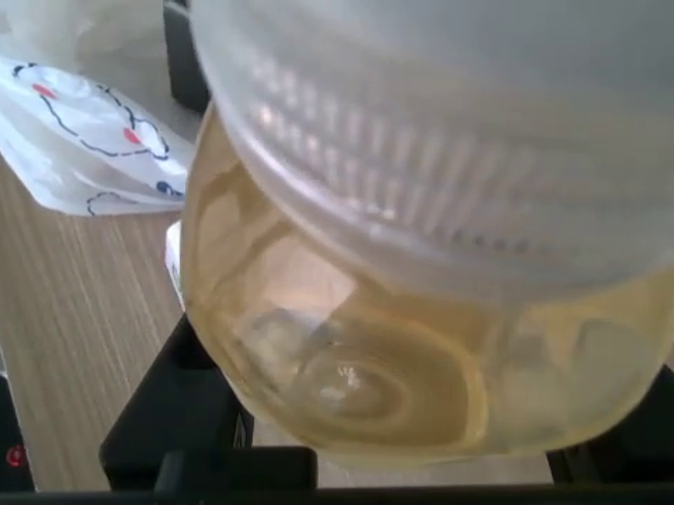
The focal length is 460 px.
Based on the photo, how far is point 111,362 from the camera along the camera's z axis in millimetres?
272

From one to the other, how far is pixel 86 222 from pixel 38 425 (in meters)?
0.129

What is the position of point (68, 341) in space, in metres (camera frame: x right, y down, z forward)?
(-0.160, 0.053, 0.271)

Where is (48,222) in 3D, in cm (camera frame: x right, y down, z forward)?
(-19.0, -2.0, 30.0)

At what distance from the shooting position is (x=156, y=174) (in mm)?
313

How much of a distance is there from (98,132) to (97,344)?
13.2cm

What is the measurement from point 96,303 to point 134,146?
10.2 centimetres

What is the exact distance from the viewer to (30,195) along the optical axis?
30.5 centimetres

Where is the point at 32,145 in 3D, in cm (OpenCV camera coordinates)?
(-19.5, -6.9, 29.1)

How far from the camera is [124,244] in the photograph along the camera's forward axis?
1.007 ft

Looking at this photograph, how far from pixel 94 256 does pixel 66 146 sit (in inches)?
2.91

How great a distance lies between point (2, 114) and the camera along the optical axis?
0.949ft

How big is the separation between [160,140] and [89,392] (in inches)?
5.95

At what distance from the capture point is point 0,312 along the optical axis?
0.268m

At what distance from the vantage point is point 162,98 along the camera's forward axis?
37.1 centimetres

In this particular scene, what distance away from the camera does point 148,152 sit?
0.966ft

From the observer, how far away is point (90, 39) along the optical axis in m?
0.374
